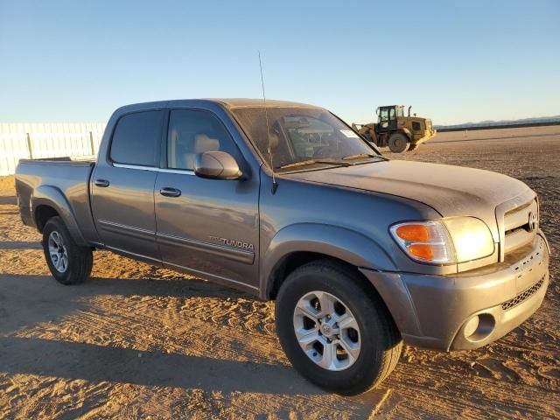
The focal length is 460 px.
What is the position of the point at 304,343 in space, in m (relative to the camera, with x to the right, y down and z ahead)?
(0.16, 0.86, 2.96)

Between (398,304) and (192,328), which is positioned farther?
(192,328)

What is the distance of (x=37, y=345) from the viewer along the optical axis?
12.3 feet

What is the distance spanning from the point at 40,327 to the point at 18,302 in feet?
2.84

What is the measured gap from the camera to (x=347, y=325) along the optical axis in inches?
108

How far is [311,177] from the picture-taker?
3121mm

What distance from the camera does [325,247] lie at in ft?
8.91

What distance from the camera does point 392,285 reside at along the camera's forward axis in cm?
248

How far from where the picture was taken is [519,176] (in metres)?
12.0

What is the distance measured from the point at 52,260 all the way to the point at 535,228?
16.1 feet

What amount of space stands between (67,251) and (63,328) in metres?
1.27

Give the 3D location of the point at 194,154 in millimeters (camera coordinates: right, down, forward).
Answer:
(-692, -450, 3742)

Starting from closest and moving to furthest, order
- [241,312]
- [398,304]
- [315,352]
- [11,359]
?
[398,304] → [315,352] → [11,359] → [241,312]

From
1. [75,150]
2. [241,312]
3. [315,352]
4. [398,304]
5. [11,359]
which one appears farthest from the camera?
[75,150]

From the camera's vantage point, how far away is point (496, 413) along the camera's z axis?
2.65m

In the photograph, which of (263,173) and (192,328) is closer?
(263,173)

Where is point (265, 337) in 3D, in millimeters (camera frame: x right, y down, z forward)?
(-117, 1033, 3744)

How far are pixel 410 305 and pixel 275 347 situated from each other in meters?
1.44

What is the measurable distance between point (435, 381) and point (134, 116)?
347 centimetres

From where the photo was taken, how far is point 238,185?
3.27 m

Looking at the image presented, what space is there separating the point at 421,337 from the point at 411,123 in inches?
1022

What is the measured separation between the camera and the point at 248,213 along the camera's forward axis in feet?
10.5

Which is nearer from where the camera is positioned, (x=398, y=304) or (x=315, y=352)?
(x=398, y=304)
